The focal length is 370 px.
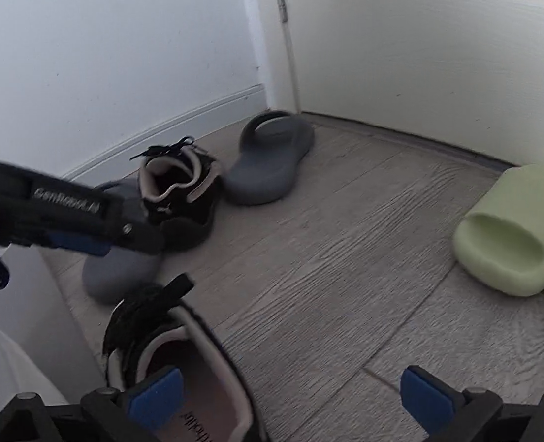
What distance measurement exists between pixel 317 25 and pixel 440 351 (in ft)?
1.960

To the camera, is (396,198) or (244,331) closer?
(244,331)

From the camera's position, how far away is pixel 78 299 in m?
0.395

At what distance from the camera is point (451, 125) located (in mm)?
520

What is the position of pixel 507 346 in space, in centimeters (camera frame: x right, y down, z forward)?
(19.5, 9.6, 24.5)

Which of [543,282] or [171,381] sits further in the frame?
[543,282]

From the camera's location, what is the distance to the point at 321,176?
53.3cm

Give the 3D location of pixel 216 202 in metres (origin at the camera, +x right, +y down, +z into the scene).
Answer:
(-0.077, -0.027, 0.506)

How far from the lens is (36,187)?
6.29 inches

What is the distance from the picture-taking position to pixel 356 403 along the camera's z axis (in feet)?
0.772

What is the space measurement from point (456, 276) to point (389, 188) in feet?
0.602

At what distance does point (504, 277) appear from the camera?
28.0 cm

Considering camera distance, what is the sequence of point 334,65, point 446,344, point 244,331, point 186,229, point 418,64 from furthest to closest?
point 334,65 > point 418,64 > point 186,229 > point 244,331 > point 446,344

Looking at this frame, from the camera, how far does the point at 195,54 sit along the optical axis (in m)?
0.706

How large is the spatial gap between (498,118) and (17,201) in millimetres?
560

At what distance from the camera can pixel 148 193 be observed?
0.426m

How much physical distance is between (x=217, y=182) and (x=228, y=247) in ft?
0.385

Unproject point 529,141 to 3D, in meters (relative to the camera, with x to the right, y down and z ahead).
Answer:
(0.361, -0.130, 0.424)

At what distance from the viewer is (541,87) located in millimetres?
374

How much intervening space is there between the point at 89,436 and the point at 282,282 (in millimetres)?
292

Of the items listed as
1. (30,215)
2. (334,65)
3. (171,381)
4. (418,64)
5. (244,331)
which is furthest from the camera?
(334,65)

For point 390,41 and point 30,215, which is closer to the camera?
point 30,215

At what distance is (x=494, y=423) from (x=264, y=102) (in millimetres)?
848
